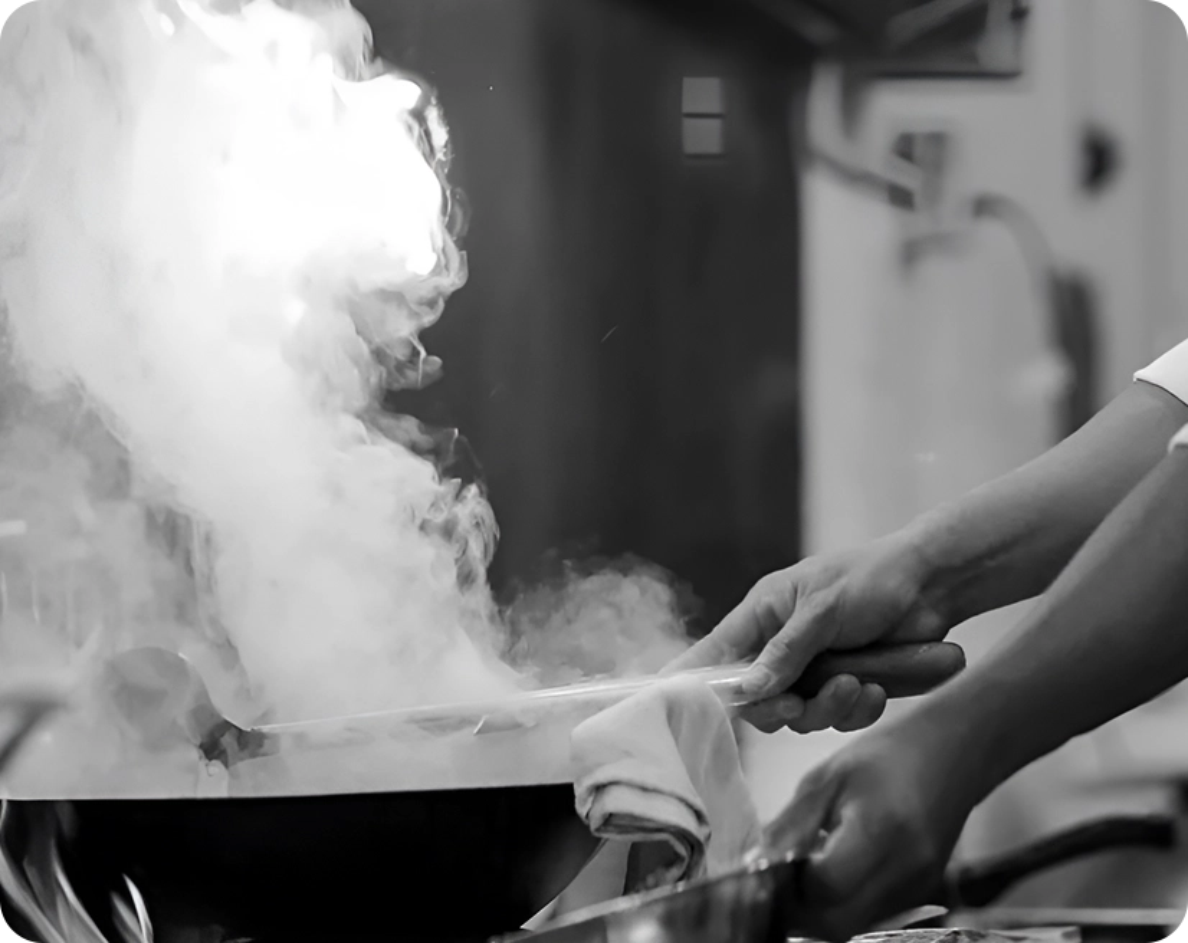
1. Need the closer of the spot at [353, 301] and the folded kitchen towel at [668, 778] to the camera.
The folded kitchen towel at [668, 778] is in front.
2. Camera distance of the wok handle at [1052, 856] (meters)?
1.371 meters.
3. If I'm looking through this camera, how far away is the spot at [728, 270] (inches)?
Roughly 56.4 inches.
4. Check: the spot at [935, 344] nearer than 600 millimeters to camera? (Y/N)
N
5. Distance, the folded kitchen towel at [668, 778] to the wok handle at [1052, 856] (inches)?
Around 13.3 inches.
